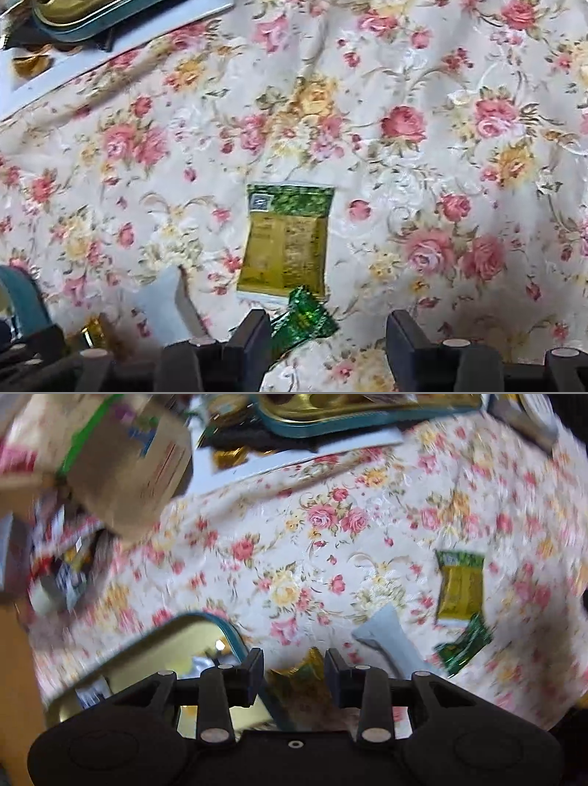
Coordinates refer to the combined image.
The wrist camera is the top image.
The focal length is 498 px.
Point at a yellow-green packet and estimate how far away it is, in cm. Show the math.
Location: (289, 240)
Edge pixels: (280, 296), (290, 185)
Size in pixels = √((290 − 280)² + (296 − 185)²) = 111 px
True size ≈ 6.4 cm
Distance from the camera = focal length × true size / size in pixels = 498 × 6.4 / 111 = 28.7 cm
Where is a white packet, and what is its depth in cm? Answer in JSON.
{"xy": [172, 307], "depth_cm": 28.1}
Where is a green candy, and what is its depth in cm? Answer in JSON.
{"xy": [309, 319], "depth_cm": 27.3}
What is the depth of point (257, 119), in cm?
30.2
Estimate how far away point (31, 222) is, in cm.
33.3
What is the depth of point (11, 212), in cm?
34.0
